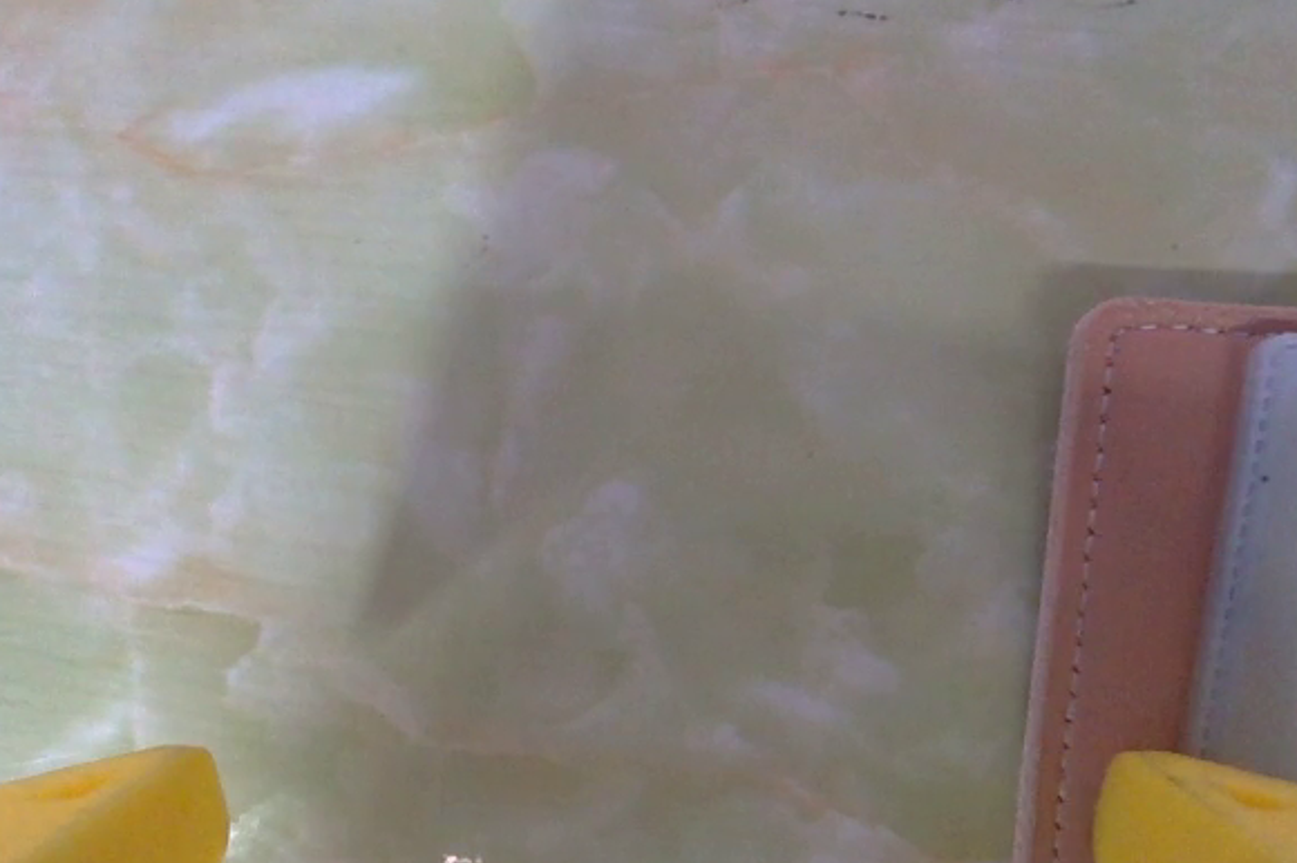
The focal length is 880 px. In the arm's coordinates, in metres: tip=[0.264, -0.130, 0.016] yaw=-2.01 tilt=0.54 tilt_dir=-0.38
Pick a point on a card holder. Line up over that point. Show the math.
Card holder: pixel (1280, 662)
Spot straight below the gripper: (658, 729)
Gap right in the picture ≈ 0.064 m
Gap up in the picture ≈ 0.010 m
Picture right, in the arm's axes = (cos(yaw), sin(yaw)) = (cos(-2.01), sin(-2.01)) = (-0.425, -0.905)
Picture up, in the arm's axes = (-sin(yaw), cos(yaw)) = (0.905, -0.425)
Move = gap right × picture right + gap up × picture up = 0.064 × (-0.425, -0.905) + 0.010 × (0.905, -0.425) = (-0.018, -0.062) m
Target = tip + move = (0.264, -0.130) + (-0.018, -0.062) = (0.246, -0.192) m
Distance to move = √((-0.018)² + (-0.062)²) = 0.065 m
Lined up already (within 0.02 m)? 0.065 ≥ 0.02, so no
